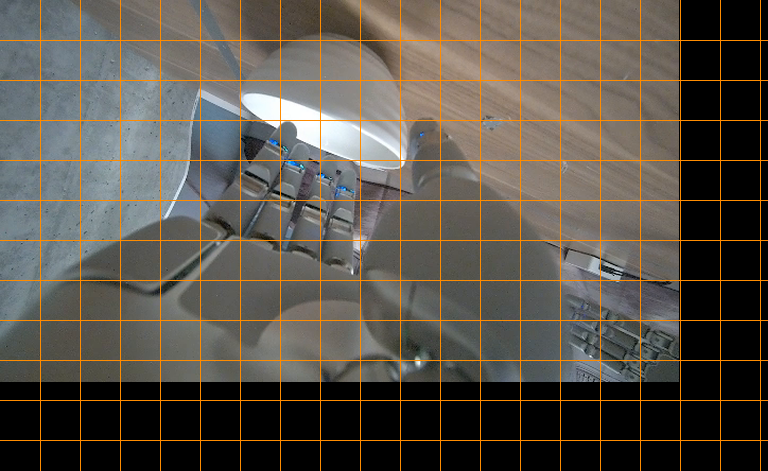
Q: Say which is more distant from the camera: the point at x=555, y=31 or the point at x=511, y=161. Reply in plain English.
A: The point at x=511, y=161, it's more distant.
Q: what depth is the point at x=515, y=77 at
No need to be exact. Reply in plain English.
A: I'd estimate 6 in.
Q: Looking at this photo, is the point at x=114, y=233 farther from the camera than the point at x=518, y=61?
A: yes
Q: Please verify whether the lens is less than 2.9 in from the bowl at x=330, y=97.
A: no
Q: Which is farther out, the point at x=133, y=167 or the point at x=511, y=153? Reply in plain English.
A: The point at x=133, y=167, I'd say.
